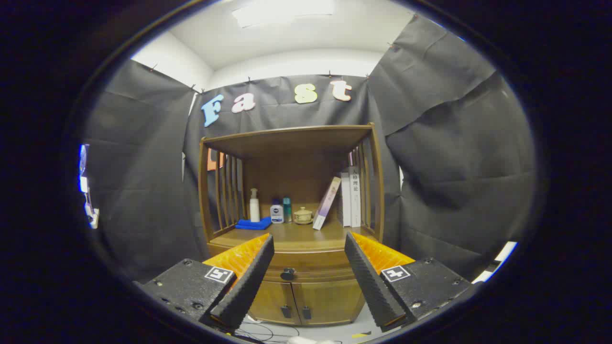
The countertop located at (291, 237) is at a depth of 0.492 metres.
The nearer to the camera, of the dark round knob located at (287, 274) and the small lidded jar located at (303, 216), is the dark round knob.
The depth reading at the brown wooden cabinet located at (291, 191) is 0.736 metres.
